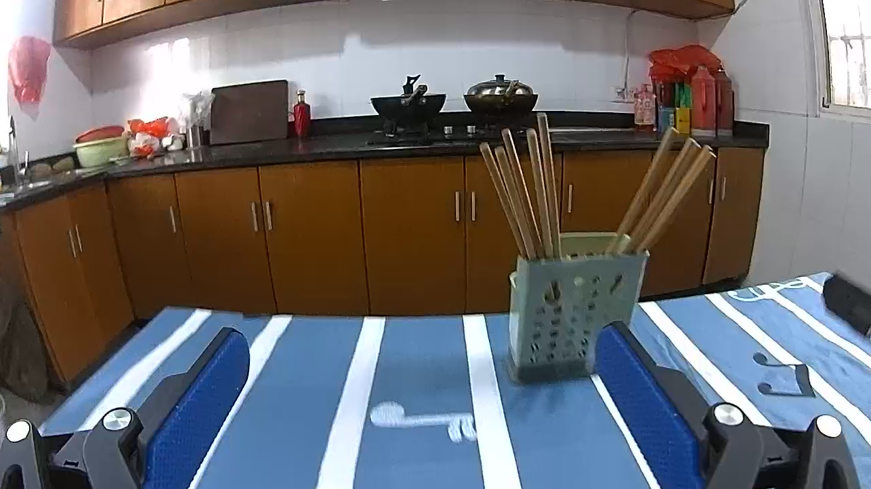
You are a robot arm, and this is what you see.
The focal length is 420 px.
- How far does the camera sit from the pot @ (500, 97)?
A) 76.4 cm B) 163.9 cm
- B
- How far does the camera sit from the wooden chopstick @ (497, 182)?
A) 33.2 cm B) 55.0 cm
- A
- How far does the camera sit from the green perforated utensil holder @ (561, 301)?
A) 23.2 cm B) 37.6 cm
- B
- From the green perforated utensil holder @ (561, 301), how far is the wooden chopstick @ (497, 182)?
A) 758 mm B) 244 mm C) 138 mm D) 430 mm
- C
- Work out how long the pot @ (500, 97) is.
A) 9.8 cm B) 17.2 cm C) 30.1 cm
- C
